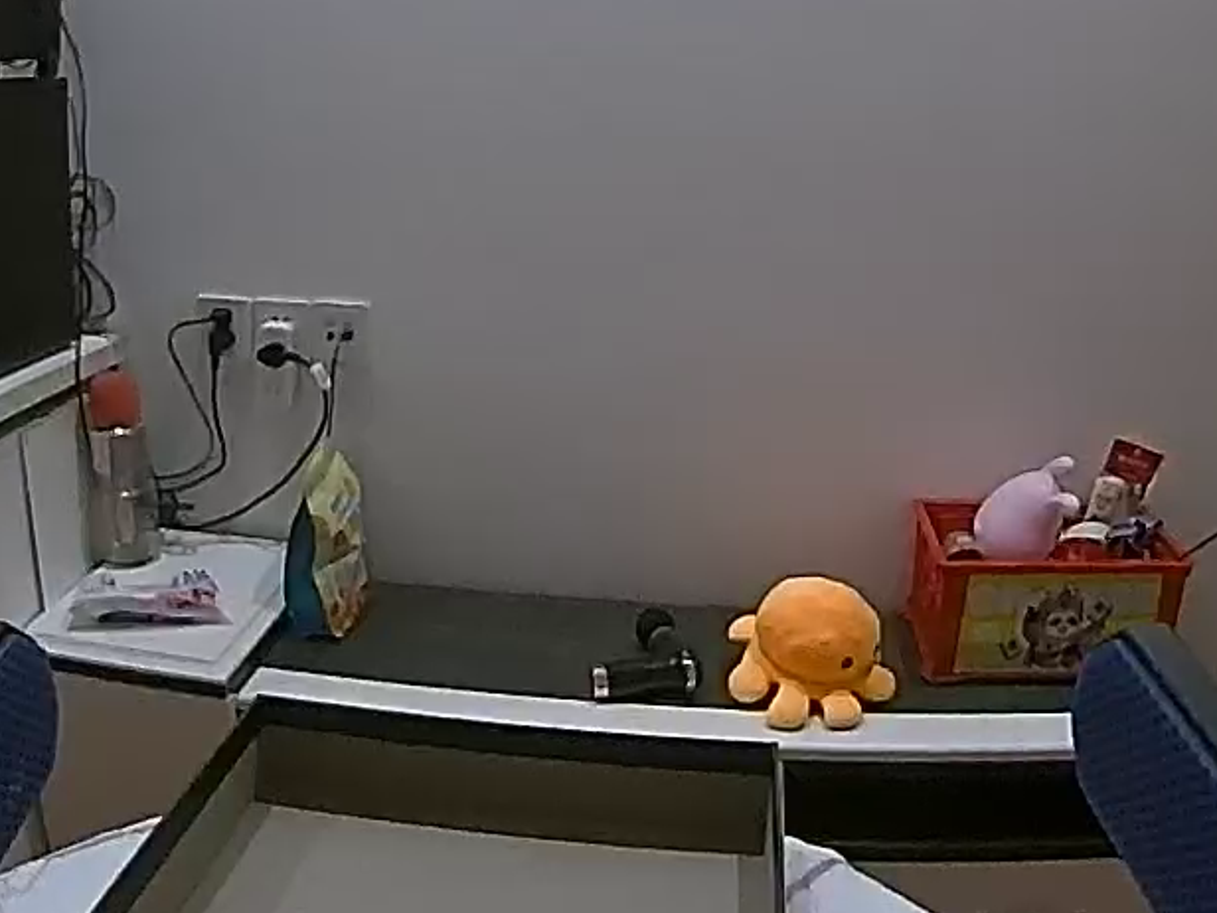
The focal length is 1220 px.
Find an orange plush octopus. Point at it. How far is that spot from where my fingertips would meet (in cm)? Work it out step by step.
Where the fingertips would meet: pixel (563, 626), depth ≈ 12.9 cm
Orange plush octopus: pixel (805, 643), depth ≈ 127.1 cm
Ahead = object depth − fingertip depth = 127.1 − 12.9 = 114.2 cm
Right of the fingertips ≈ 27.2 cm
Down from the fingertips ≈ 34.8 cm
Straight-line distance = √(ahead² + right² + down²) = √(114.2² + 27.2² + 34.8²) = 122.4 cm
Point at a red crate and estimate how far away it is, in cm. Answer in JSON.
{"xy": [980, 615], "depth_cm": 132.2}
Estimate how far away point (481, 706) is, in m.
1.288
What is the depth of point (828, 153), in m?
1.471
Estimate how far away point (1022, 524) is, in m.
1.346
